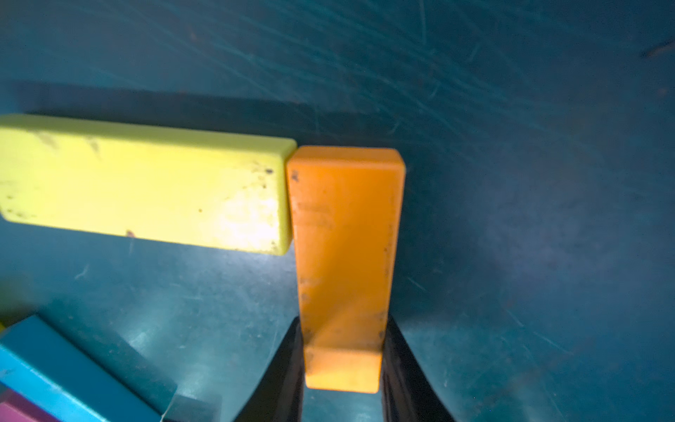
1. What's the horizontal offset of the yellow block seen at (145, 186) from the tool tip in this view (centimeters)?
About 5.1 cm to the left.
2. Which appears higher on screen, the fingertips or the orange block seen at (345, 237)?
In the image, the orange block seen at (345, 237) appears higher than the fingertips.
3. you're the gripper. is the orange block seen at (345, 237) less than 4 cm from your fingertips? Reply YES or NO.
NO.
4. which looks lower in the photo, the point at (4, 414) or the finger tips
In the photo, the point at (4, 414) appears lower than the finger tips.
